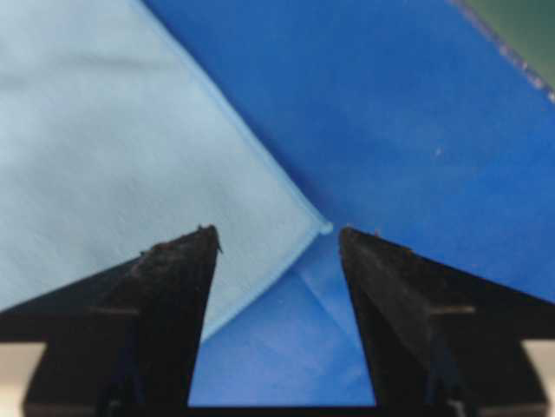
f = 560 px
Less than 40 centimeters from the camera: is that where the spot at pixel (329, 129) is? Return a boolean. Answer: True
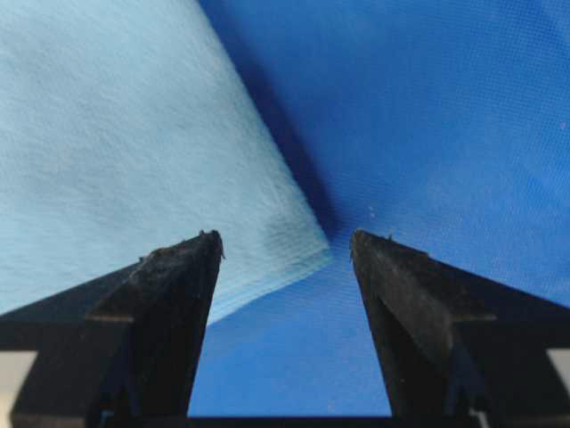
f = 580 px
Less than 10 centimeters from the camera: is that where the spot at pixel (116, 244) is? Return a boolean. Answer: False
